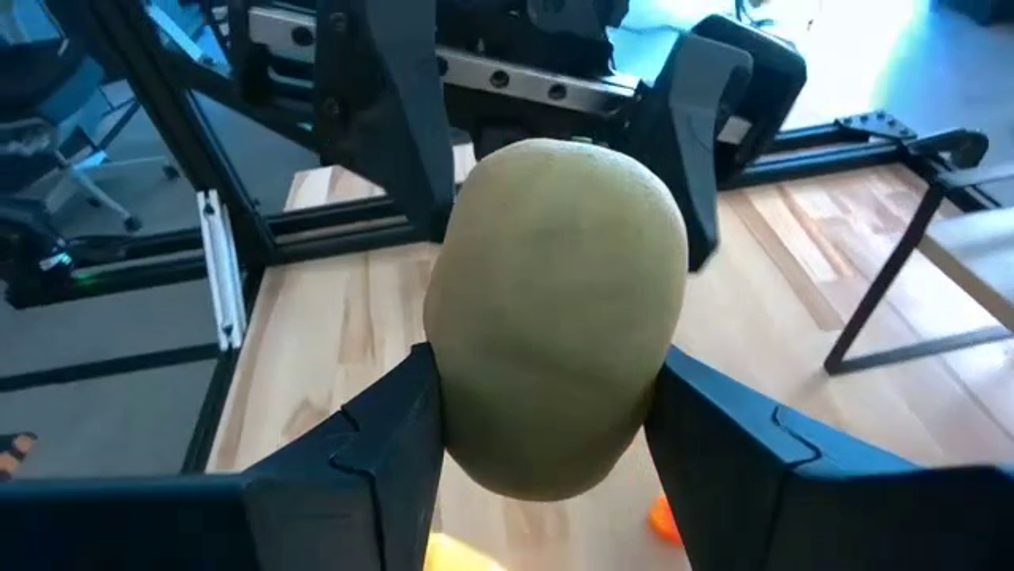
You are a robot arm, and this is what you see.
**Question:** Tell me how wide the olive-green fruit at (555, 295) is. Answer in centimetres.
**Answer:** 4.4 cm

**Question:** The olive-green fruit at (555, 295) — how long is it? Answer in centimetres.
**Answer:** 6.6 cm

